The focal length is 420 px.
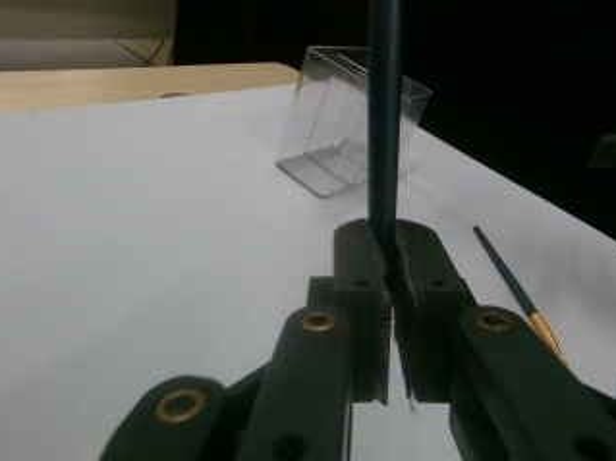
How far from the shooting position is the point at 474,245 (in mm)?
355

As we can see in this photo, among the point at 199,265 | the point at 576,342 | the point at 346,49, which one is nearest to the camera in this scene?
the point at 199,265

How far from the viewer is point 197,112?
39.1 centimetres

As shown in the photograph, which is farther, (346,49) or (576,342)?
(346,49)

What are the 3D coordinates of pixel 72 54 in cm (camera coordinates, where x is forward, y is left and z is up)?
(146.0, 78.4, 58.8)

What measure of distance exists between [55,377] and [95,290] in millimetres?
48

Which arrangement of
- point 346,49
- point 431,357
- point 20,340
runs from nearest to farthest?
point 431,357 → point 20,340 → point 346,49

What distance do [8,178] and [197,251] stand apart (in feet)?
0.38

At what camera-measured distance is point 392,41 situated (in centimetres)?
8.1

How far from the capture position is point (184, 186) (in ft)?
0.99

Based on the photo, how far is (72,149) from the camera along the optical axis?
11.63 inches

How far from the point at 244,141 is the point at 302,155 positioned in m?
0.07

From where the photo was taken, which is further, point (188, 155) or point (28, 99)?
point (28, 99)

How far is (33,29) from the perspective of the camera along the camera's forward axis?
4.375 ft

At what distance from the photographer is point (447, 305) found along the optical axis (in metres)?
0.07

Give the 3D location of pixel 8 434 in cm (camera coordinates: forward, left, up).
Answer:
(15.7, 10.6, -7.3)

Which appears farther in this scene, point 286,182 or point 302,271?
point 286,182

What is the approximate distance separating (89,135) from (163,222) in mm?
104

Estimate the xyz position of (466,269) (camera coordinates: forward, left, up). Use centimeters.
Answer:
(32.4, -12.6, -3.1)

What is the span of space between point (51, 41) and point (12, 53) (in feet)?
0.38

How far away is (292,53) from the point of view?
1215 millimetres

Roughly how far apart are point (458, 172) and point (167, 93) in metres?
0.33

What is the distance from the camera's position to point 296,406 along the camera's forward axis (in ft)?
0.17
